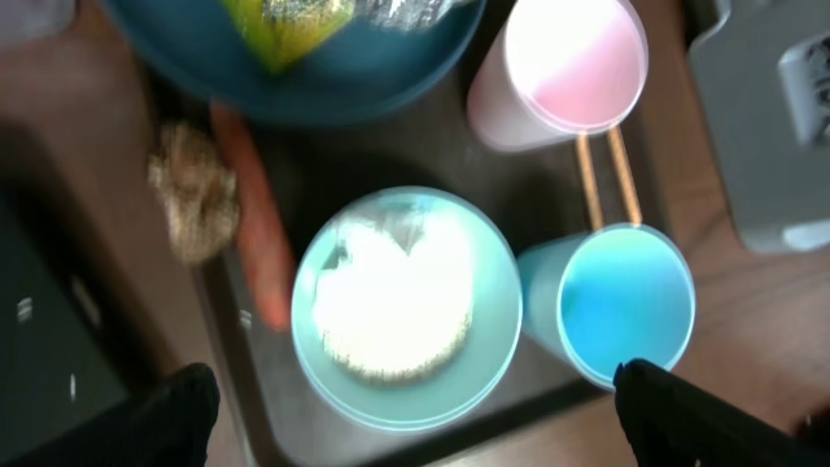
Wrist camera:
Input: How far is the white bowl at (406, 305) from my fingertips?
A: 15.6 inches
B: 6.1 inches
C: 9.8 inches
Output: B
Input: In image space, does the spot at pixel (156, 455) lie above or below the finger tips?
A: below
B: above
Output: A
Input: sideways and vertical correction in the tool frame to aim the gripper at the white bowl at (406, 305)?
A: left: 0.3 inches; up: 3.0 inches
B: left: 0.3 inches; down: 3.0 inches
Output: B
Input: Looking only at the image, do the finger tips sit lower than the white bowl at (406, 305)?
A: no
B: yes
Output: B
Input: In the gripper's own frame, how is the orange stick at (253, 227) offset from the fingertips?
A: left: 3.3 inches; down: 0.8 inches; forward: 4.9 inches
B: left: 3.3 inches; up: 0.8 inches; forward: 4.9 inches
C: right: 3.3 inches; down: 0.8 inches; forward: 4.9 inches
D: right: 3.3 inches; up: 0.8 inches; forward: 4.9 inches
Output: A
